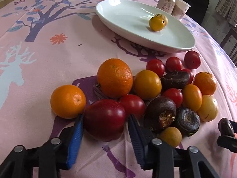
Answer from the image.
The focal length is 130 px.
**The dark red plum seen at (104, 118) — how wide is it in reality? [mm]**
38 millimeters.

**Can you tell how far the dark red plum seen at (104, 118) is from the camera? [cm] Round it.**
10 centimeters.

